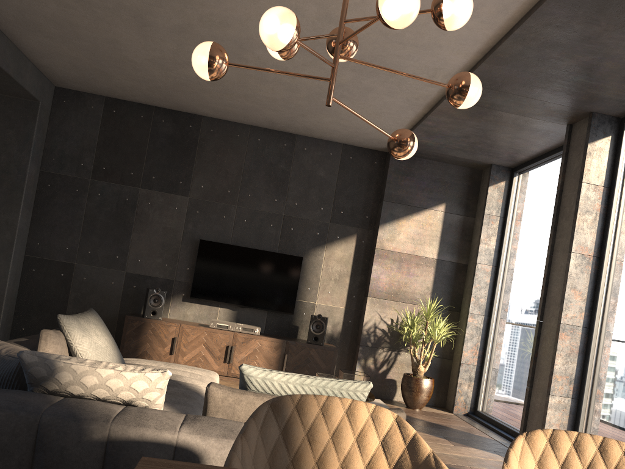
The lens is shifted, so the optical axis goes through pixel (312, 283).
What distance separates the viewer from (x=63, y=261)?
638 centimetres

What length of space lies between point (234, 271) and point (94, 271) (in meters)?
1.65

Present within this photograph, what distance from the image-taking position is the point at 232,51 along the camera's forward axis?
15.3ft

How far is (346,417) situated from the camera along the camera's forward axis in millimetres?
1325

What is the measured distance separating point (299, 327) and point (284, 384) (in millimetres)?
4614

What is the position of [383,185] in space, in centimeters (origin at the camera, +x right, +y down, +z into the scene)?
(89, -123, 675)

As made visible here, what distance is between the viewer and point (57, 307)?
637 cm

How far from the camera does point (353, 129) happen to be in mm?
6184

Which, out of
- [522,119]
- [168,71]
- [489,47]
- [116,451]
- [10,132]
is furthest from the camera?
[10,132]

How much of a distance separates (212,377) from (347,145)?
3784 millimetres

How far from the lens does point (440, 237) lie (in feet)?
22.0

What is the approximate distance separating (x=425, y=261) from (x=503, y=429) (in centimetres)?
215

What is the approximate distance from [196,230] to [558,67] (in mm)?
4255

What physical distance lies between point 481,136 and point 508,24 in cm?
208

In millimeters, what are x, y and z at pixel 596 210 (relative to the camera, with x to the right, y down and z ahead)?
(2391, -614, 4536)

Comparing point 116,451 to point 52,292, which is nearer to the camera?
point 116,451

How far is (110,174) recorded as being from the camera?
6.46m

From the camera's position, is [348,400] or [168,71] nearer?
[348,400]

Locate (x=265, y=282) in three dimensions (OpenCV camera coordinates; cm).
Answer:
(-58, -2, 657)

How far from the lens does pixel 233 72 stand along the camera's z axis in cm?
511

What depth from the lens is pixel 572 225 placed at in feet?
15.1

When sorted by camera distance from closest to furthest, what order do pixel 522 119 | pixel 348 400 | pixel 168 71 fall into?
pixel 348 400, pixel 522 119, pixel 168 71

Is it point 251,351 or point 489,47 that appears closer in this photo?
point 489,47
